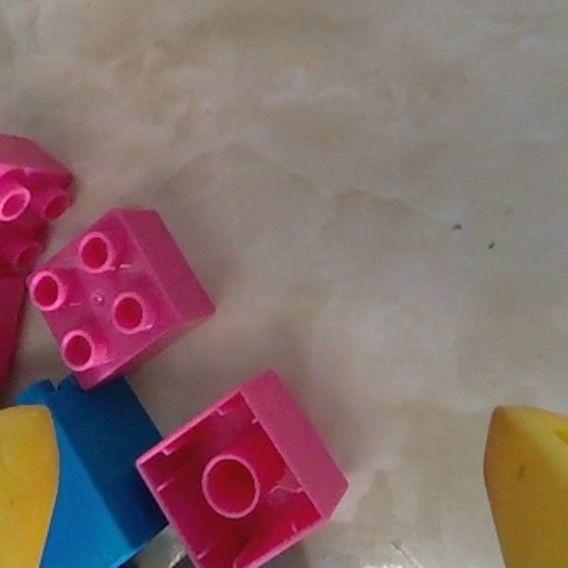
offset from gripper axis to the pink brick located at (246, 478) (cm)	1 to the left, 4 down
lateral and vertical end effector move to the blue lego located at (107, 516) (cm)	3 to the left, 5 down
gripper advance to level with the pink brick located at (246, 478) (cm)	3
